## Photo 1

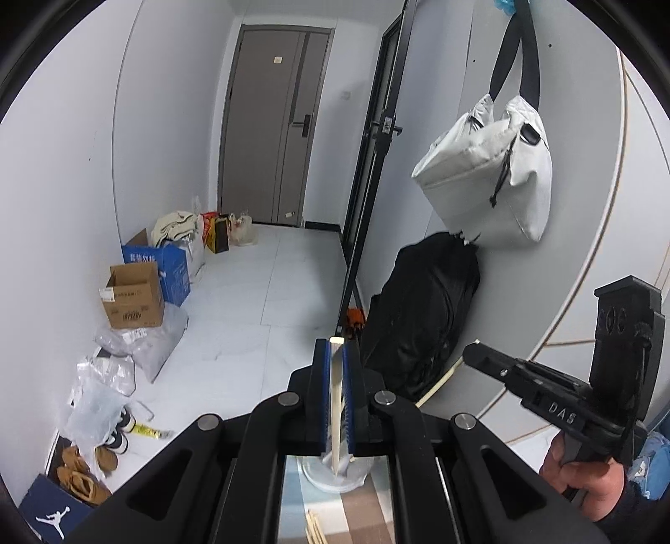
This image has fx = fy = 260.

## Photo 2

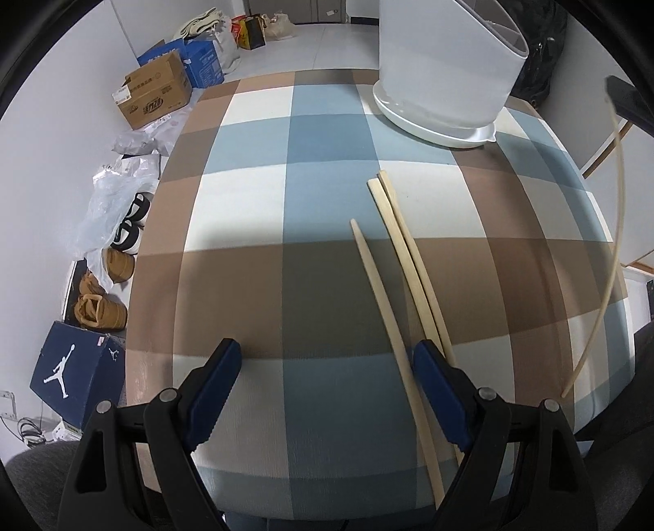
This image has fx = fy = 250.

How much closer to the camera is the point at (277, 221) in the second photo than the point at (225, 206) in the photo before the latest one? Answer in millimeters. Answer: 2172 millimetres
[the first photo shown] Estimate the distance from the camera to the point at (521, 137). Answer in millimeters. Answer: 250 millimetres
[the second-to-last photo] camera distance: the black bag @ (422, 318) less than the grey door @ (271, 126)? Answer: Yes
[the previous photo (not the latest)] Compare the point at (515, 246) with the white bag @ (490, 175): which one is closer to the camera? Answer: The white bag @ (490, 175)
